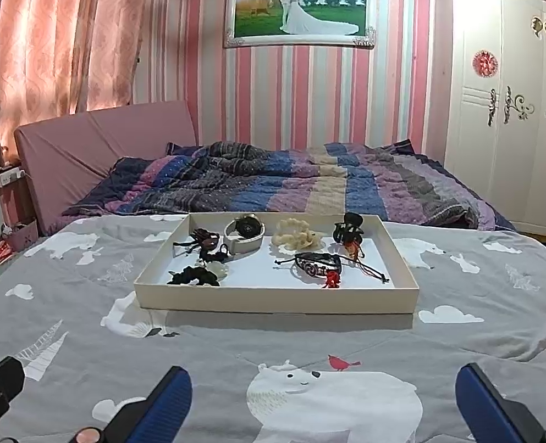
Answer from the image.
The spot at pixel [481, 211] is how far from the camera?
4.2 ft

Calculate the distance from the spot at pixel [81, 241] to the spot at pixel [191, 167].
4.7 ft

The spot at pixel [332, 108] vs the spot at pixel [72, 335], which is nearer the lens?
the spot at pixel [72, 335]

In this photo, does the spot at pixel [191, 167] lie less than 10 ft from the point the shot was taken from? (Y/N)
Y

What's the straight distance from the spot at pixel [376, 37] over to the spot at pixel [72, 335]?
10.2 ft

Say the depth of the spot at pixel [376, 37].
8.6 ft

what depth is the spot at pixel [91, 418] at
0.7 ft

Looking at this photo, what's the depth of the spot at pixel [81, 241]?
1.9 ft

